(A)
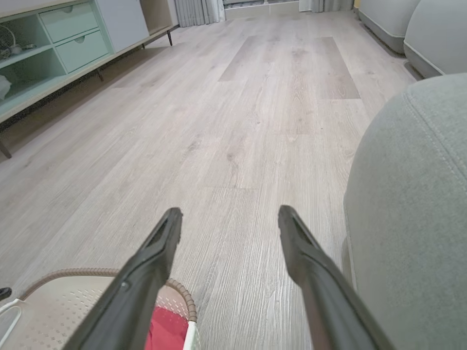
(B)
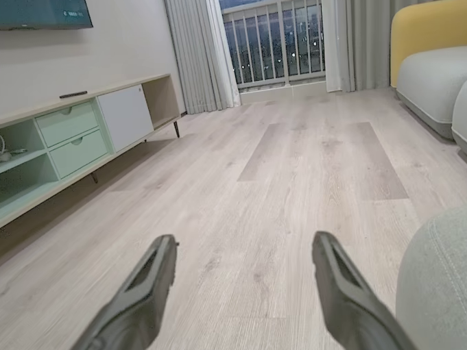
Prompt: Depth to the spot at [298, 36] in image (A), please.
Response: 202.2cm

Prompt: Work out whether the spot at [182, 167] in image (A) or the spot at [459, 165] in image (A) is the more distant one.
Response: the spot at [182, 167] in image (A)

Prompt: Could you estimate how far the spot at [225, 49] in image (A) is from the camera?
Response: 197.1cm

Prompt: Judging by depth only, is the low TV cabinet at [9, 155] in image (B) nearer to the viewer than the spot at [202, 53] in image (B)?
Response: yes

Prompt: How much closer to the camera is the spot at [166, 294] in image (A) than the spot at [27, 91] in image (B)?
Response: 143.3cm

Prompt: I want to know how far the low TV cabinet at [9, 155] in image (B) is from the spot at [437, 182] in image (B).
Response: 170.5cm

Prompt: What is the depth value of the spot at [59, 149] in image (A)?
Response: 102.5cm

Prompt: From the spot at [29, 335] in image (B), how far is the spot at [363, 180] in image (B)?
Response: 127.6cm

